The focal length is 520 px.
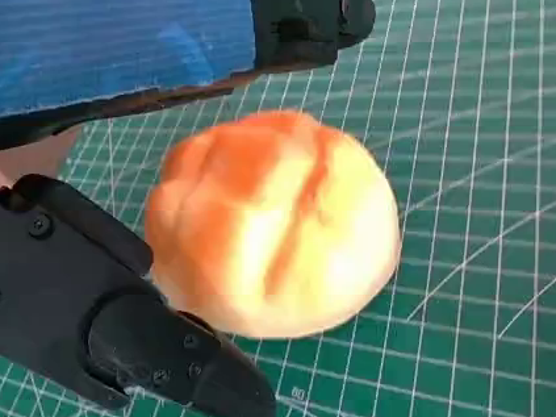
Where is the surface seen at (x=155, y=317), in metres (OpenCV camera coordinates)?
(-0.022, 0.020, 0.094)

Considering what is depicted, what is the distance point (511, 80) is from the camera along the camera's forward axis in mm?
189

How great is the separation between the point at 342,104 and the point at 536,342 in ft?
0.360

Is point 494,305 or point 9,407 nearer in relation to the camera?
point 494,305

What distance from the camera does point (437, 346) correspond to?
0.503ft

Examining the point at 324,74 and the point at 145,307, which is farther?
the point at 324,74

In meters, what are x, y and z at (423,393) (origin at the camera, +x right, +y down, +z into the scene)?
(0.040, 0.051, 0.148)

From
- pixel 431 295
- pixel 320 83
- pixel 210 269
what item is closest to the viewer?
pixel 210 269

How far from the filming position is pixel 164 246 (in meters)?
0.150

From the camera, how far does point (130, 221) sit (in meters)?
0.215

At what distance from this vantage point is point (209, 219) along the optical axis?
14.1cm

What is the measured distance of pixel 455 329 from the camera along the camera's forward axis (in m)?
0.154

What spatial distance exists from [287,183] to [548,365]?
0.084 m

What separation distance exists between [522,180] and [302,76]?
0.100 meters

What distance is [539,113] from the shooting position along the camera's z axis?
0.180 m

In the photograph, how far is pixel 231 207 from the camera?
0.139m

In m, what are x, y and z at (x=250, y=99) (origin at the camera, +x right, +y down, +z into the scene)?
(-0.013, -0.049, 0.228)

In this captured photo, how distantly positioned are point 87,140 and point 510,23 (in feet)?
0.646

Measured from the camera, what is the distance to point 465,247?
0.540 ft

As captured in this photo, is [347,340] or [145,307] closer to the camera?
[145,307]

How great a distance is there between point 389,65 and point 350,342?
0.114 meters

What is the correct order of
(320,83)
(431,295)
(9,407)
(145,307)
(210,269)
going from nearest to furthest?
(145,307) < (210,269) < (431,295) < (9,407) < (320,83)

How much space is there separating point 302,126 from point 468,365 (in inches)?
3.17
